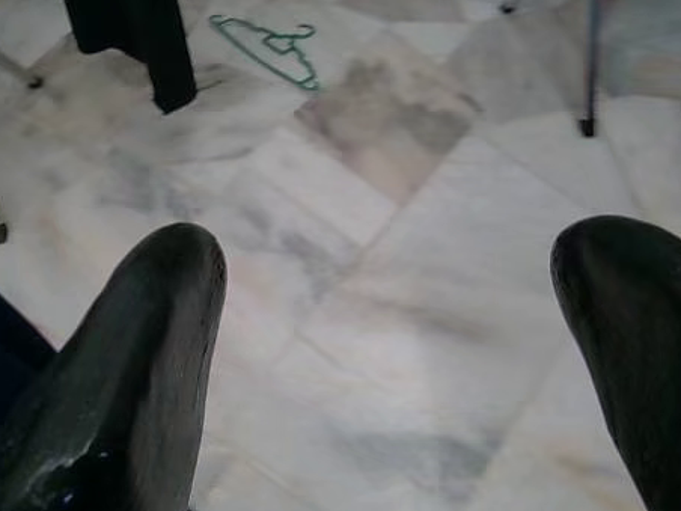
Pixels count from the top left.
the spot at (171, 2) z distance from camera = 0.888 m
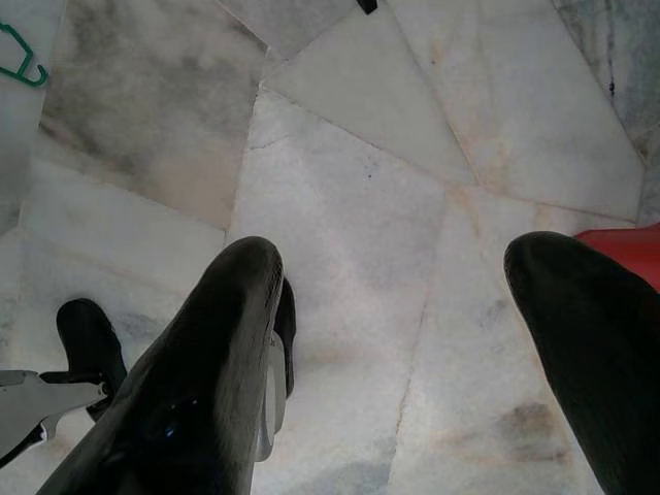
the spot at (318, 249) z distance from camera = 0.616 m
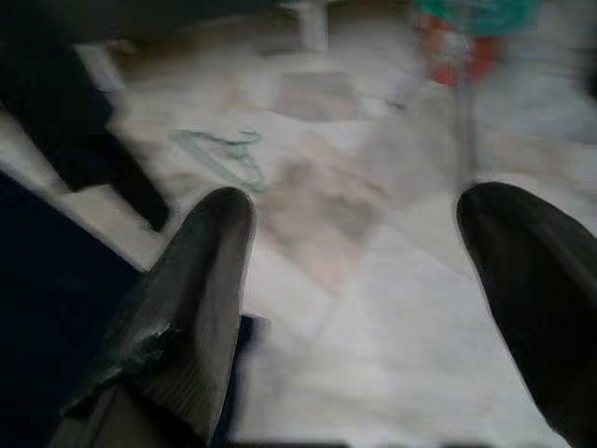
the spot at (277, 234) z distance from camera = 0.869 m
